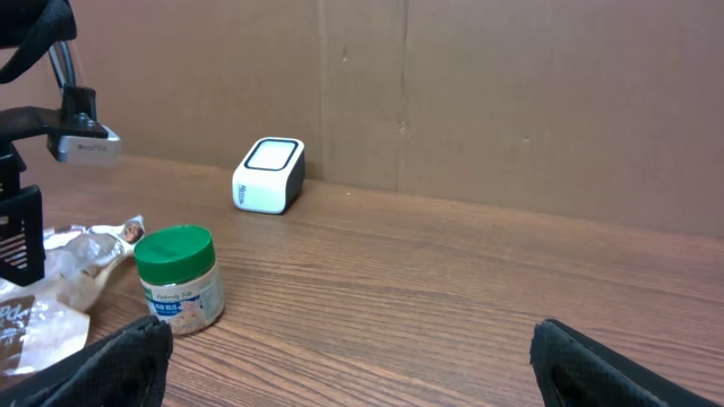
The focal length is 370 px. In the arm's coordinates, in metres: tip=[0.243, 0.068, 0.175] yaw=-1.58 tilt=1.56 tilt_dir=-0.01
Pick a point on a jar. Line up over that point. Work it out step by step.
Jar: at (179, 275)
Spot straight below the gripper: below the image
Error right in the image ≈ -0.153 m
Error up in the image ≈ 0.183 m
Image right, in the arm's axes = (cos(yaw), sin(yaw)) = (cos(-1.58), sin(-1.58)) = (-0.009, -1.000)
Image up, in the arm's axes = (-sin(yaw), cos(yaw)) = (1.000, -0.009)
Move = error right × image right + error up × image up = -0.153 × (-0.009, -1.000) + 0.183 × (1.000, -0.009) = (0.184, 0.151) m
Target = tip + move = (0.243, 0.068) + (0.184, 0.151) = (0.427, 0.219) m
Length of the move = √(0.184² + 0.151²) = 0.238 m
Lined up to begin with (within 0.02 m)? 0.238 ≥ 0.02, so no
